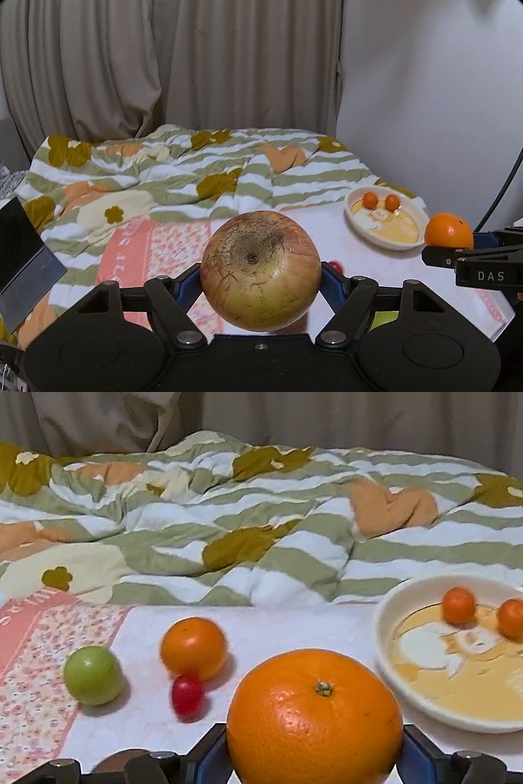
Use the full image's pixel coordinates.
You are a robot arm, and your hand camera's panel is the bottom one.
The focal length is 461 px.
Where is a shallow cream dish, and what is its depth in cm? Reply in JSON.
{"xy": [389, 639], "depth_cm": 41.0}
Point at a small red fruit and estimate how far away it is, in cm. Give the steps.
Location: (186, 697)
Edges: (188, 675), (188, 721)
Span in pixels = 721 - 675 = 46 px
True span: about 3.7 cm
Depth = focal length * true span / span in pixels = 461 * 3.7 / 46 = 37.1 cm
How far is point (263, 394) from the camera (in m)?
1.381
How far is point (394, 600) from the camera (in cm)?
43.0
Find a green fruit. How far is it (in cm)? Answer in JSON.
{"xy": [91, 675], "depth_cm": 34.6}
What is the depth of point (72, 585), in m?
0.805
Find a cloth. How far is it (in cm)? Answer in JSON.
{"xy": [306, 628], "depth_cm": 44.5}
